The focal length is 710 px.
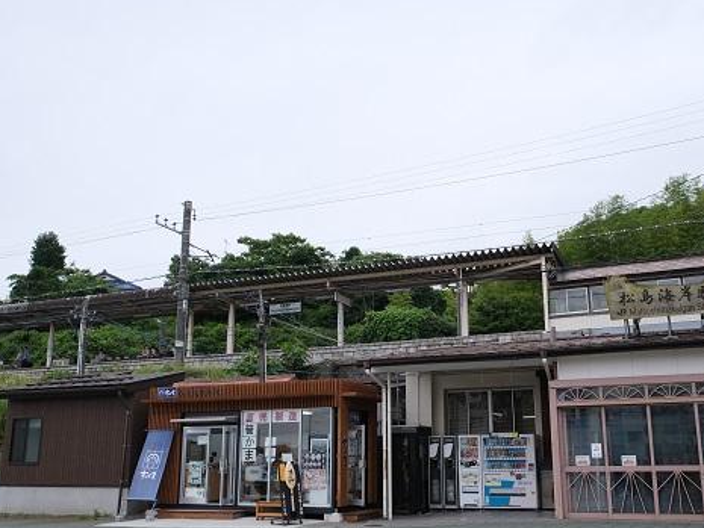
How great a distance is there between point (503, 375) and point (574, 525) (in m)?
5.12

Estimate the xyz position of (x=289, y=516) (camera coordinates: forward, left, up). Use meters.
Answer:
(14.84, 1.30, -5.31)

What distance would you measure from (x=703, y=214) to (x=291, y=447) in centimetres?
2205

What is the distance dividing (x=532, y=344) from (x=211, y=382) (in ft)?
26.6

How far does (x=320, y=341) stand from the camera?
35853mm

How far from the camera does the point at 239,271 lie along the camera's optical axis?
42.3m

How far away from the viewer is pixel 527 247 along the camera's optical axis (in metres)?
23.9

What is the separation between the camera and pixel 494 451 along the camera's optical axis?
16389 millimetres

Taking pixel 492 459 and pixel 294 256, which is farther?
pixel 294 256

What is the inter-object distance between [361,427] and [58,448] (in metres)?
8.07

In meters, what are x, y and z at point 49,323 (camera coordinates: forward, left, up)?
(36.28, 15.15, -2.98)

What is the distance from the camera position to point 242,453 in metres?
16.5

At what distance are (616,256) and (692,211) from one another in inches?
167

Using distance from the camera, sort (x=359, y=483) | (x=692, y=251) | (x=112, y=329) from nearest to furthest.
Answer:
1. (x=359, y=483)
2. (x=692, y=251)
3. (x=112, y=329)

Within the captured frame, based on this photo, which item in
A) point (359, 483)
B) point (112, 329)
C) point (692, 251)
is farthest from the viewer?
point (112, 329)

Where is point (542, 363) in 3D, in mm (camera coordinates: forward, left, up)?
(14828, -4055, -2124)

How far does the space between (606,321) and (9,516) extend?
18719 millimetres

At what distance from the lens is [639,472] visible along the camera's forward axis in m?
13.0

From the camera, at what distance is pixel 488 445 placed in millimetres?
16445

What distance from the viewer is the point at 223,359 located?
2678 cm

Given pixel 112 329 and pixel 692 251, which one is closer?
pixel 692 251

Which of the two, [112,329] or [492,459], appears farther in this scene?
[112,329]

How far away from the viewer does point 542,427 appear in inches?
651
